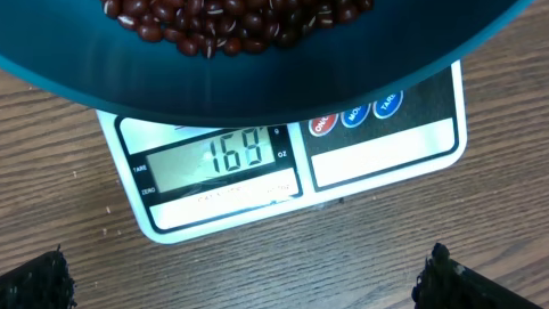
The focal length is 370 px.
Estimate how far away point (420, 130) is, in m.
0.163
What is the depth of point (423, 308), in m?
0.098
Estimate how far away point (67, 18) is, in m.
0.104
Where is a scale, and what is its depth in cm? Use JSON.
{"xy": [212, 178], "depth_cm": 16.1}
